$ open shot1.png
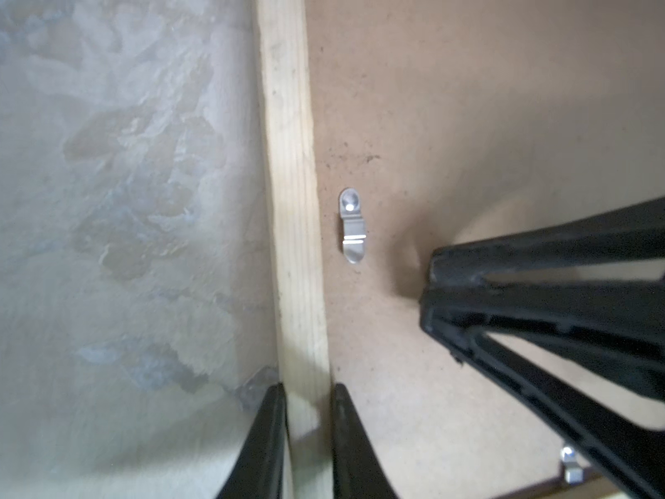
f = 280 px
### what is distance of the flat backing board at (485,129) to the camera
12.1 cm

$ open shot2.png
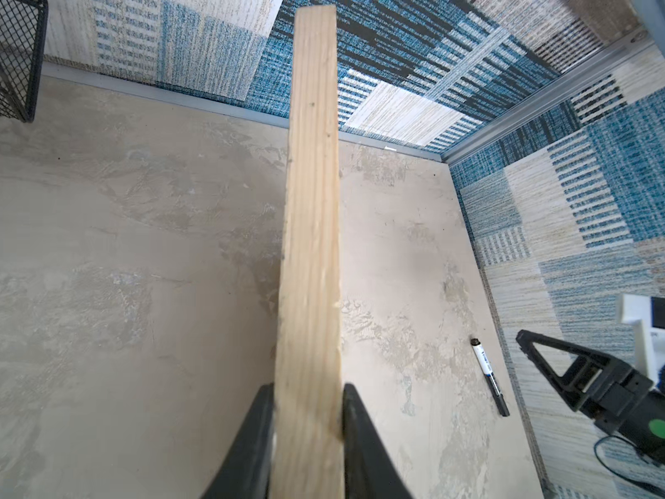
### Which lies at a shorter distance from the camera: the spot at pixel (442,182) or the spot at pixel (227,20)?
The spot at pixel (227,20)

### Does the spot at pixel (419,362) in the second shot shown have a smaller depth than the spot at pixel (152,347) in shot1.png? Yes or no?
No

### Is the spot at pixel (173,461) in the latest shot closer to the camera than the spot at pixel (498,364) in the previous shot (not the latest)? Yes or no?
No

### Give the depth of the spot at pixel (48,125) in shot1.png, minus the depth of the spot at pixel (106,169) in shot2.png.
-22.6 cm

